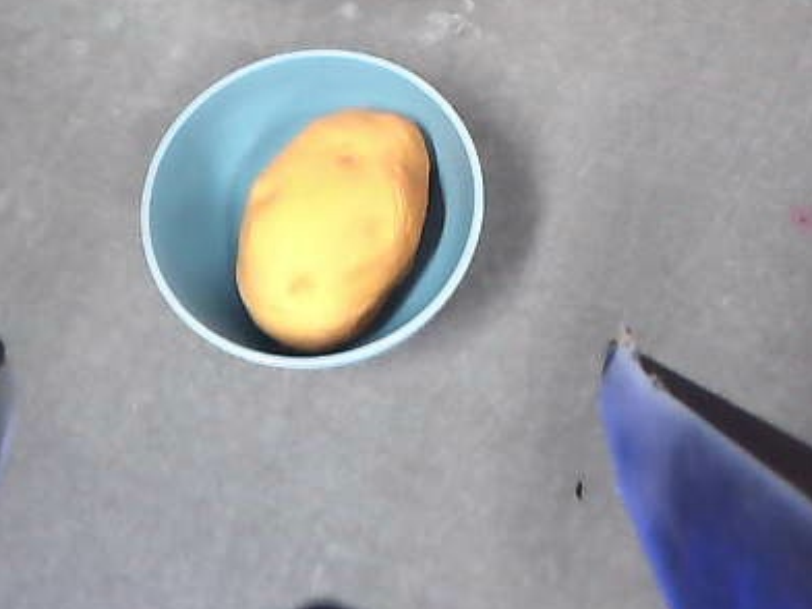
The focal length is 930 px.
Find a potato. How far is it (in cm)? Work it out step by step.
Location: (332, 224)
Opposite edges: (245, 206), (418, 249)
Size in the image = sqrt((418 - 245)^2 + (249 - 206)^2) = 178 px
Real size: about 6.4 cm
Depth = focal length * real size / size in the image = 930 * 6.4 / 178 = 33.4 cm
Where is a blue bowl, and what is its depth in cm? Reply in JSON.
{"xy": [172, 233], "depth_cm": 34.3}
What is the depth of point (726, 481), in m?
0.097
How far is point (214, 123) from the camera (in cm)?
35.8
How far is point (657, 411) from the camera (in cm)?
11.0
